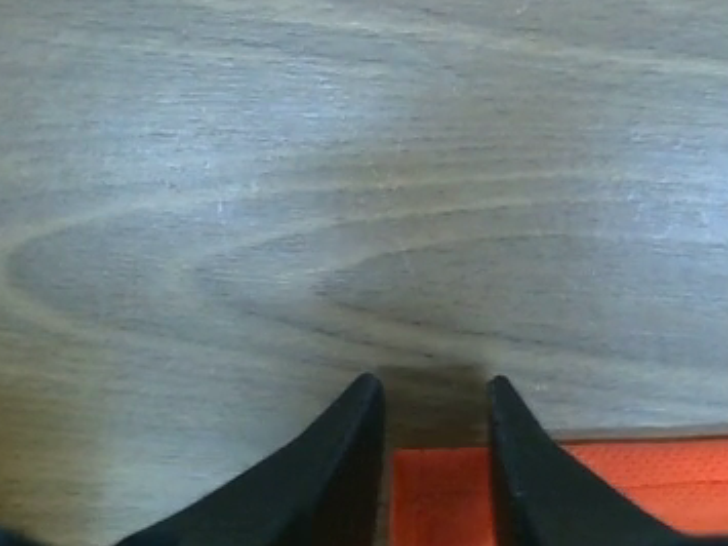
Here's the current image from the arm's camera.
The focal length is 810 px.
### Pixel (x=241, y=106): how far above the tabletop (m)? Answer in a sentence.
It's 0.000 meters up.

